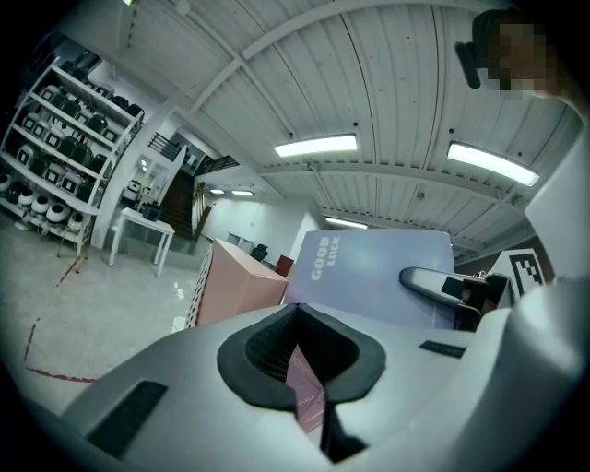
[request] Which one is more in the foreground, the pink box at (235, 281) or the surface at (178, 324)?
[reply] The pink box at (235, 281) is closer.
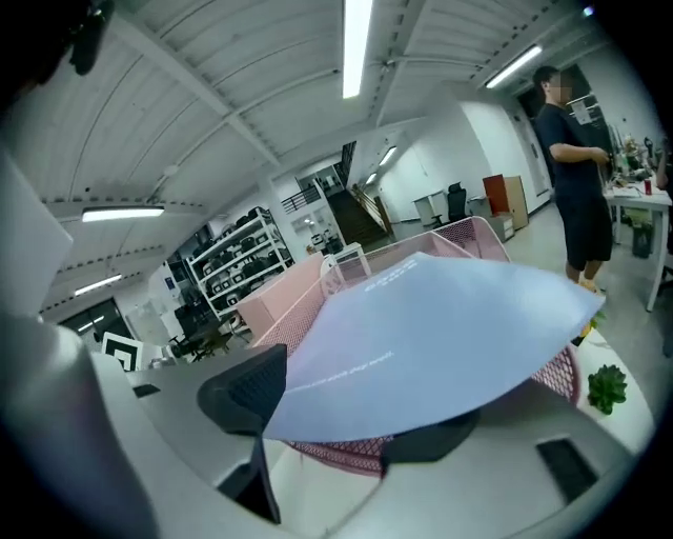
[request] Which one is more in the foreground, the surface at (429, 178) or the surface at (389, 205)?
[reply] The surface at (429, 178) is closer.
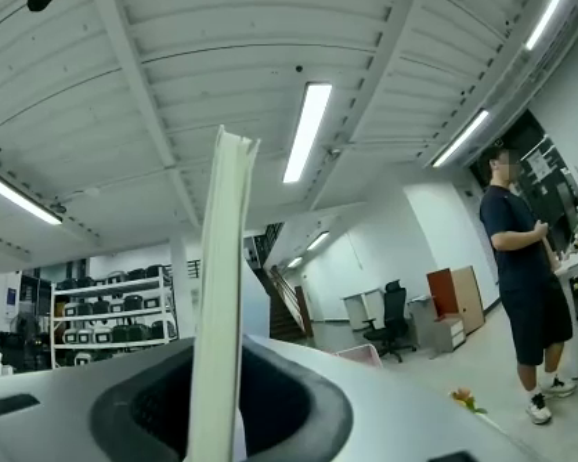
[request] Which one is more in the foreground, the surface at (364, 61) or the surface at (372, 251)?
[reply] The surface at (364, 61) is closer.
